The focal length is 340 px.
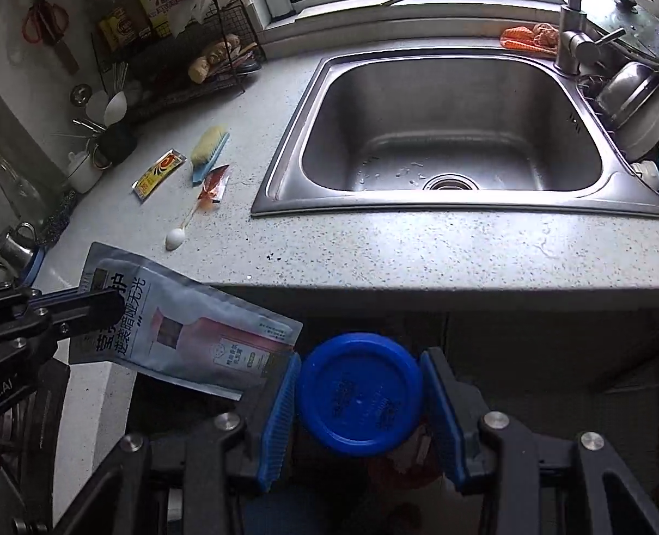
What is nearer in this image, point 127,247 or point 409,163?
point 127,247

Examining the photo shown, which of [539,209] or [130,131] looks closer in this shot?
[539,209]

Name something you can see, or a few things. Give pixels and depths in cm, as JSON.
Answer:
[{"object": "round blue lid", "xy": [359, 402], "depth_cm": 10.1}]

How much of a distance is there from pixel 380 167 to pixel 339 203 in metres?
0.330

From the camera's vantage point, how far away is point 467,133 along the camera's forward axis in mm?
592

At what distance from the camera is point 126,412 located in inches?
13.01

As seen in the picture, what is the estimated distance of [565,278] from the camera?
22.9 cm

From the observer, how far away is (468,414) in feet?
0.250

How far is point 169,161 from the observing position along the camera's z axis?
1.629 feet

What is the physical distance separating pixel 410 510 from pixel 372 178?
2.869 feet

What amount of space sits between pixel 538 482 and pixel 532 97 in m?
0.617

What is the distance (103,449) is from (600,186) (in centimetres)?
63.9

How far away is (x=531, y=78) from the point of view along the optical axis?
0.430m

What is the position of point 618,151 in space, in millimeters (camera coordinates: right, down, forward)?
(348, -146, 273)

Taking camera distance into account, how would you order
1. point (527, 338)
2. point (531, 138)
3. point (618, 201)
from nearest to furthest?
point (618, 201) < point (527, 338) < point (531, 138)

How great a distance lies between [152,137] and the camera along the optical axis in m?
0.600

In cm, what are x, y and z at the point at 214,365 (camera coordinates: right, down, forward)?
(-6.0, 5.0, 15.9)

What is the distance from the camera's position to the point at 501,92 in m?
0.491
